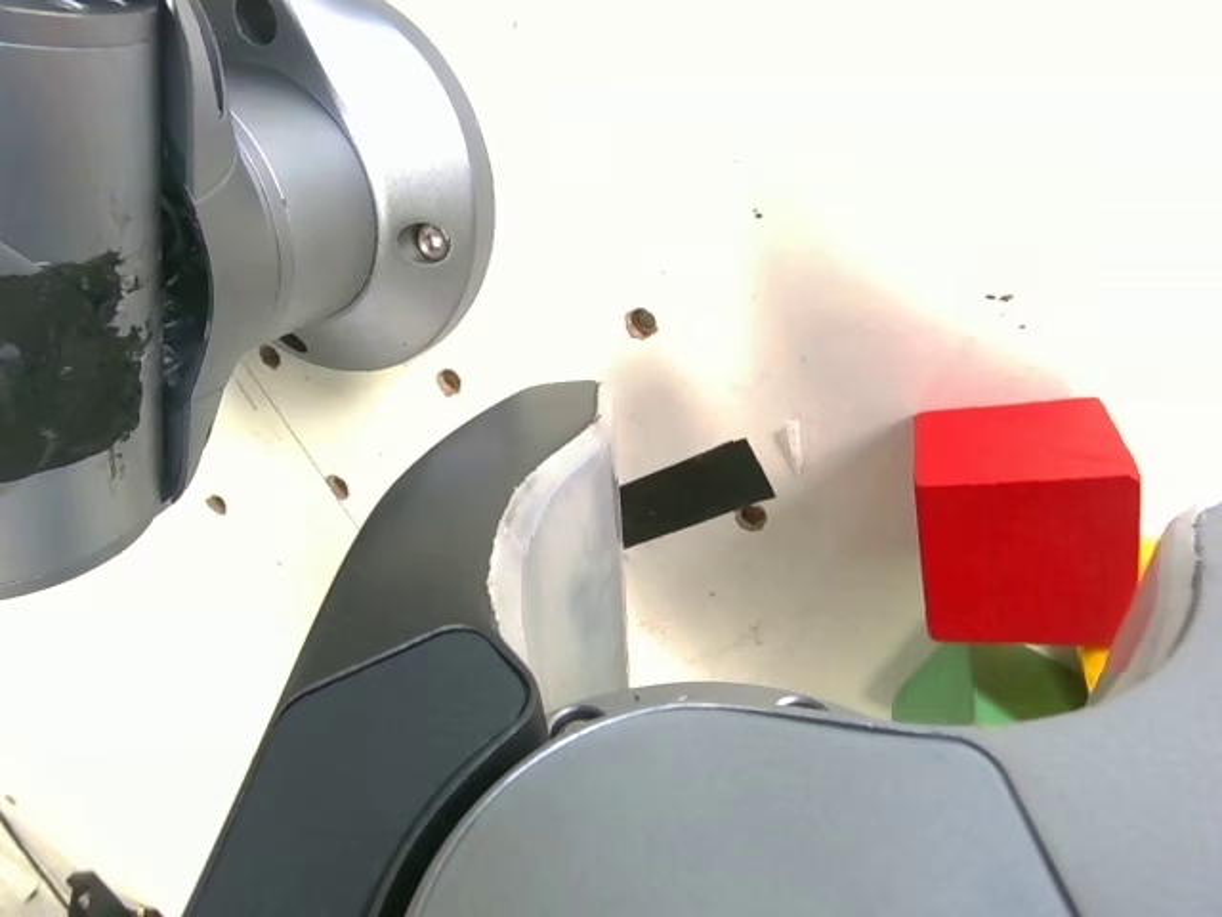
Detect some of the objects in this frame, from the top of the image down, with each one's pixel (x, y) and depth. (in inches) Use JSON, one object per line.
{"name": "red cube", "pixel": [1028, 514], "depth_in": 5.8}
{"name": "green block", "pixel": [959, 684], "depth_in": 7.6}

